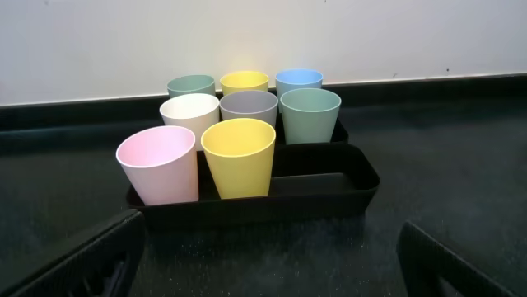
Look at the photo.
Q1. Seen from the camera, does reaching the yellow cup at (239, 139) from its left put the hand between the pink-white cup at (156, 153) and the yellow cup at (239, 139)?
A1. yes

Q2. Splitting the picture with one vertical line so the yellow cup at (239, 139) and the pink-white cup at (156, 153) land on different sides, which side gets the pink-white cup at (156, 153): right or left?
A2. left

